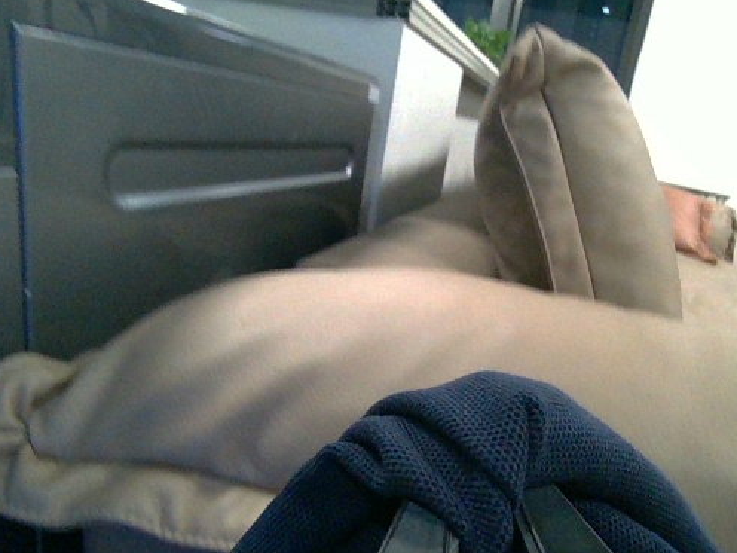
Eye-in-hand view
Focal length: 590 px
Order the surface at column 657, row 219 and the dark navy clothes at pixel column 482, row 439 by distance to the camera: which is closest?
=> the dark navy clothes at pixel column 482, row 439
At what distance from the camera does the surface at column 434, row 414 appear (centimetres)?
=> 8.3 cm
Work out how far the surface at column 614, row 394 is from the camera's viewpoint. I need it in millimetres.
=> 254 mm
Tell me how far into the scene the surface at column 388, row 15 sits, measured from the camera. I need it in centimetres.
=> 72.0 cm
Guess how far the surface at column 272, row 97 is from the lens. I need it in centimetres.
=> 46.6 cm
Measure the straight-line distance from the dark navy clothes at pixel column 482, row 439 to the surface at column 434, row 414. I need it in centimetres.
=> 0.8 cm
